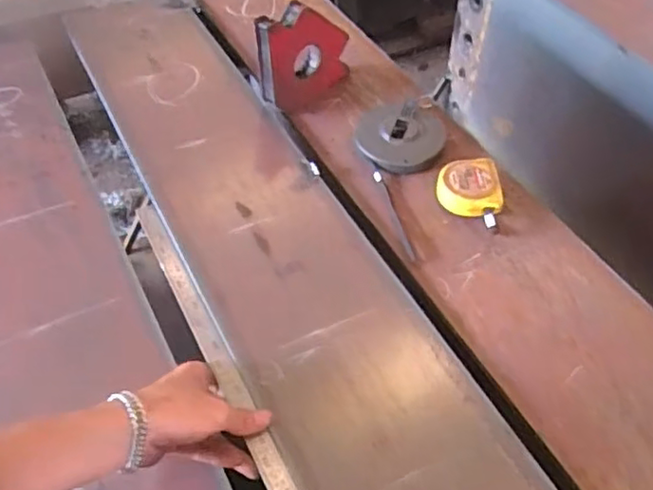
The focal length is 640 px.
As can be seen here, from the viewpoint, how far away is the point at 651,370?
0.586 metres

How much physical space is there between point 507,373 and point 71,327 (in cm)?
41.6

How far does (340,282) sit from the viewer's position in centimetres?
63.2

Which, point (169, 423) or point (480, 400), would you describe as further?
point (480, 400)

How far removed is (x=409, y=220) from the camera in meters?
0.711

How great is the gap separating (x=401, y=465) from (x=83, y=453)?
24.6 cm

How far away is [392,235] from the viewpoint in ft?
2.300

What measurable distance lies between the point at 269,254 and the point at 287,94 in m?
0.275

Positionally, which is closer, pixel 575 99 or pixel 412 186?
pixel 412 186

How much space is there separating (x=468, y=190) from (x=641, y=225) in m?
0.727

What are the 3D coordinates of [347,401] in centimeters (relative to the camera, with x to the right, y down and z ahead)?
(1.8, 13.4, 54.8)

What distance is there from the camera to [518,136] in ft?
4.848

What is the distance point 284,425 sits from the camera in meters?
0.536

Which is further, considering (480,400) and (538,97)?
(538,97)

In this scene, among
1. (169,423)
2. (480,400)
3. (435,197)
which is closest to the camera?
(169,423)

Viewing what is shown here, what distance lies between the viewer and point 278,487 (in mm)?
498

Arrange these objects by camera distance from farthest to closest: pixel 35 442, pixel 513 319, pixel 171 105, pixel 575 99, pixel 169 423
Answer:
pixel 575 99
pixel 171 105
pixel 513 319
pixel 169 423
pixel 35 442

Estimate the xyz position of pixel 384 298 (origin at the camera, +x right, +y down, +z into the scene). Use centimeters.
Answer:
(5.7, 5.2, 62.3)

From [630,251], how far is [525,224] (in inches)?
28.54

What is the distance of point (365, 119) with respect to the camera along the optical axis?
0.789 metres

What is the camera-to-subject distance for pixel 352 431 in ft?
1.745

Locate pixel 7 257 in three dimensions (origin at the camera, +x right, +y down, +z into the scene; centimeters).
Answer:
(-32.2, 1.3, 63.6)

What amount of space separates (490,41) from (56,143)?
95.1cm
